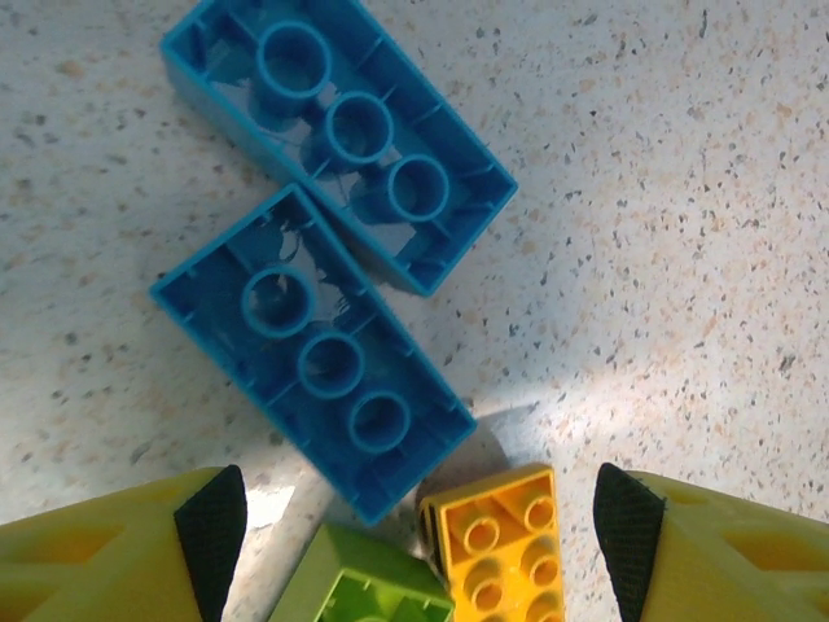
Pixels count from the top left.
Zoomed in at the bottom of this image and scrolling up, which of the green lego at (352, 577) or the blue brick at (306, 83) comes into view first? the green lego
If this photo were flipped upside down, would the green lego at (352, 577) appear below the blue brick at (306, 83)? no
